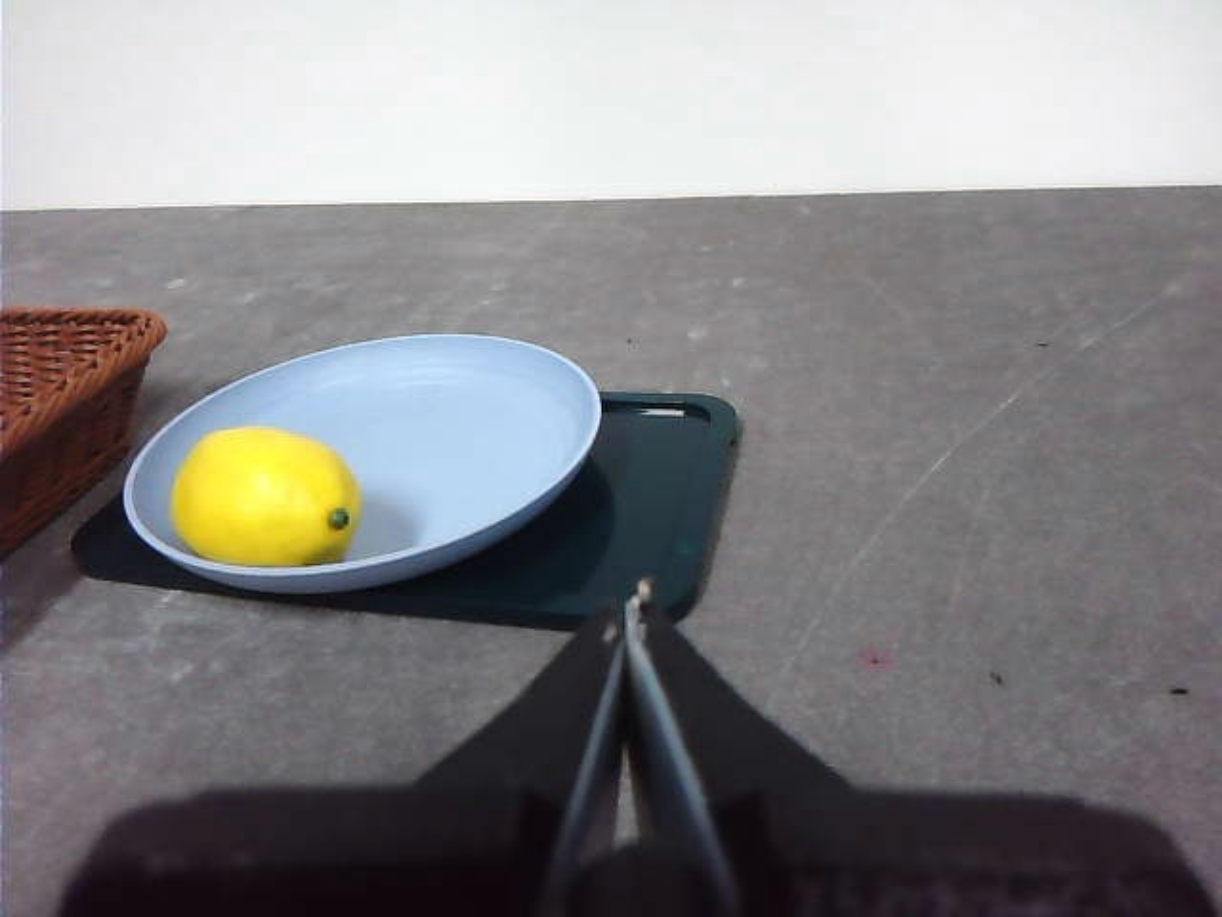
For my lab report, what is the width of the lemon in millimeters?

roughly 66mm

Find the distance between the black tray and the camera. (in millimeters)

roughly 361mm

